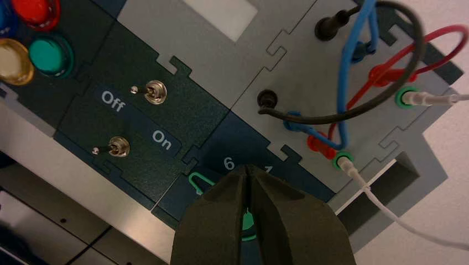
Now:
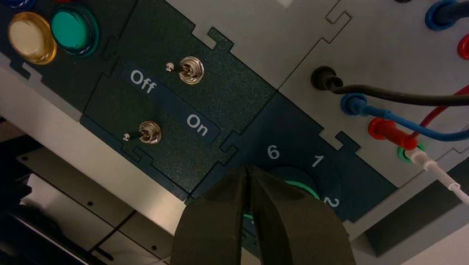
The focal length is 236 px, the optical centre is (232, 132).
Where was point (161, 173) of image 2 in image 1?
[129, 184]
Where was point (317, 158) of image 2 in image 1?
[266, 168]
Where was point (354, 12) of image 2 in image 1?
[289, 47]
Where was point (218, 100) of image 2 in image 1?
[180, 118]
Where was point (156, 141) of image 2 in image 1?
[124, 154]
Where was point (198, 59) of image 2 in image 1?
[162, 82]
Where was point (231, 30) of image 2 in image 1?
[189, 59]
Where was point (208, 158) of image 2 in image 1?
[172, 170]
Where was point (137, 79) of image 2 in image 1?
[108, 99]
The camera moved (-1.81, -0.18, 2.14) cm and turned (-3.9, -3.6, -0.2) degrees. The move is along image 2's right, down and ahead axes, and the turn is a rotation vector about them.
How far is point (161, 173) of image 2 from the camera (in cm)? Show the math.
Match in image 1: (129, 184)
Lens distortion: small
With the camera's turn undone = (129, 184) rotated by (3.9, 3.6, 0.2) degrees = (147, 166)
Parallax in x = 147 − 161 = -14 px
Pixels from centre = 147 − 232 = -85 px
Depth = (focal length × move right − pixels from centre × move ahead) / parallax = (236 × (-1.81) − (-85) × 2.14) / (-14) = (-427.16 − (-181.9)) / (-14) = -245.26 / (-14) = 17.5 cm
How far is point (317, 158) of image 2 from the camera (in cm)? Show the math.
Match in image 1: (266, 168)
Lens distortion: small
With the camera's turn undone = (266, 168) rotated by (3.9, 3.6, 0.2) degrees = (281, 152)
Parallax in x = 281 − 317 = -36 px
Pixels from centre = 281 − 232 = 49 px
Depth = (focal length × move right − pixels from centre × move ahead) / parallax = (236 × (-1.81) − 49 × 2.14) / (-36) = (-427.16 − 104.86) / (-36) = -532.02 / (-36) = 14.8 cm
